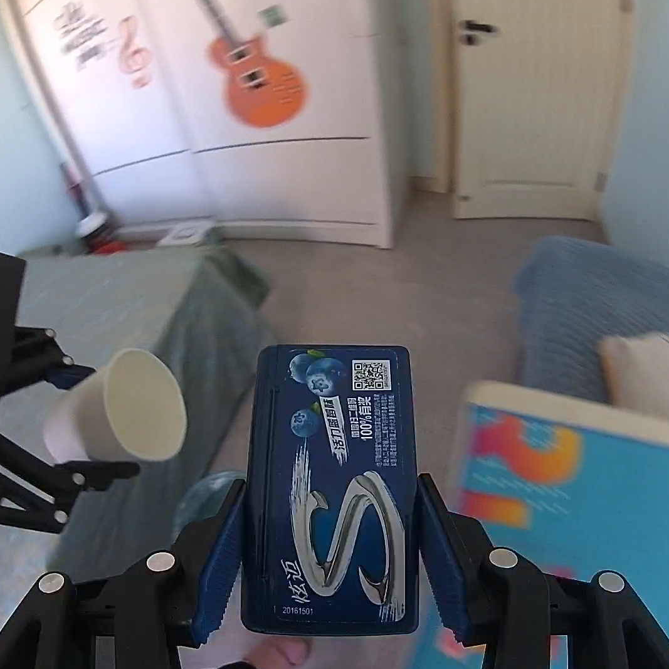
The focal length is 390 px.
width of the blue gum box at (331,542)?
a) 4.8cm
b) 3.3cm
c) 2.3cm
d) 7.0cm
a)
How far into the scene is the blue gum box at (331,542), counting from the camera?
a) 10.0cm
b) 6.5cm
a)
